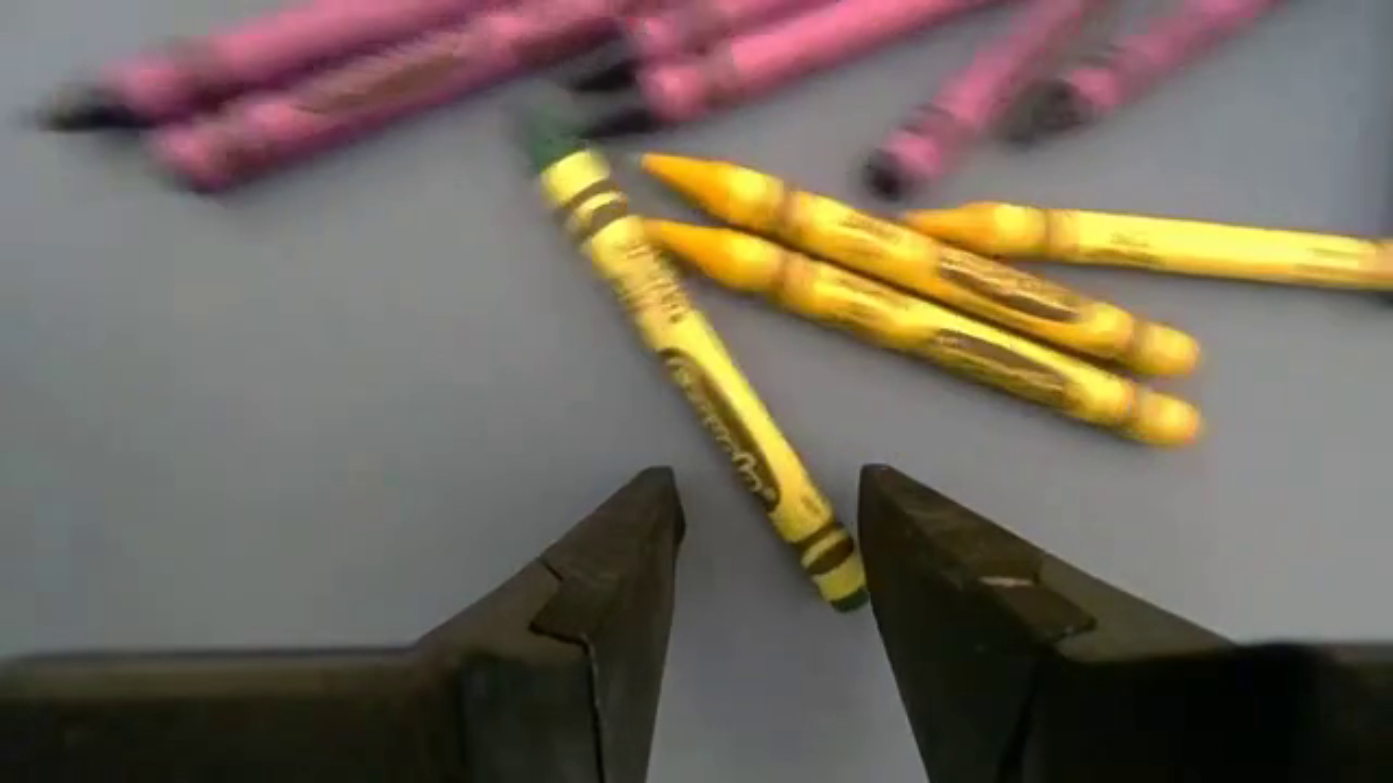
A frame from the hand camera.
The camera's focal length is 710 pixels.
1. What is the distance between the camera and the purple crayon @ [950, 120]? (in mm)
113
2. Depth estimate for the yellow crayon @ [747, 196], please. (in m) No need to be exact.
0.11
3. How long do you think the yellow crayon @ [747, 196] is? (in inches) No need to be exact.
4
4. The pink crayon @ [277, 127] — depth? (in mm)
100
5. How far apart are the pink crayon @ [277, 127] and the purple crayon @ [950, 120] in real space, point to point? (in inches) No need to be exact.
4
